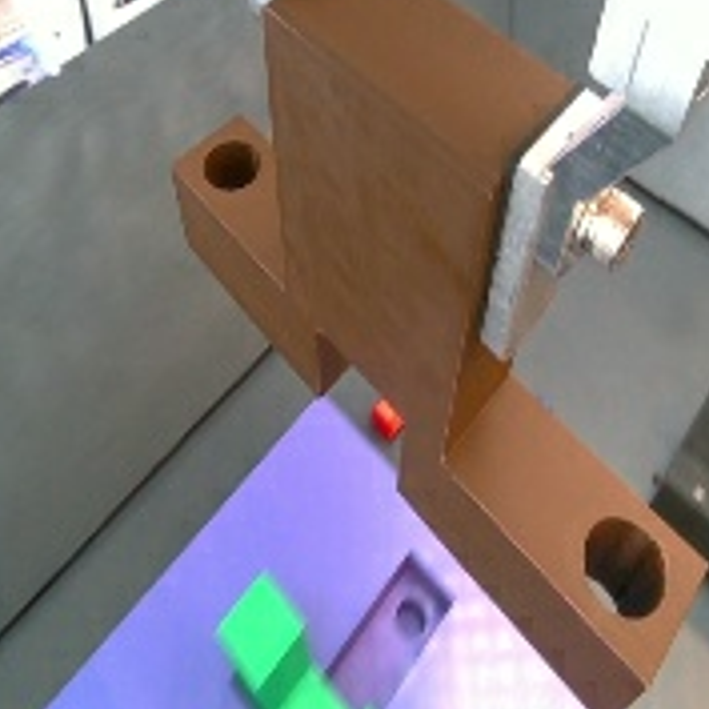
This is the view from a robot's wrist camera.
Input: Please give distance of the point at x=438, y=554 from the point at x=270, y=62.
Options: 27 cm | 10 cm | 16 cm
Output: 27 cm
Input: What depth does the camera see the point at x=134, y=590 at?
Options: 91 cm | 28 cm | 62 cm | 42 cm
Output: 42 cm
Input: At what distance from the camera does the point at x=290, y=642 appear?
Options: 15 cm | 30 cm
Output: 30 cm
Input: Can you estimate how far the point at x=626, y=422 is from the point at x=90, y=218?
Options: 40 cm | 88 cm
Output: 40 cm
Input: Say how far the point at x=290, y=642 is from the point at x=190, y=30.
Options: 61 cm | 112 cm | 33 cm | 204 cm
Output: 33 cm
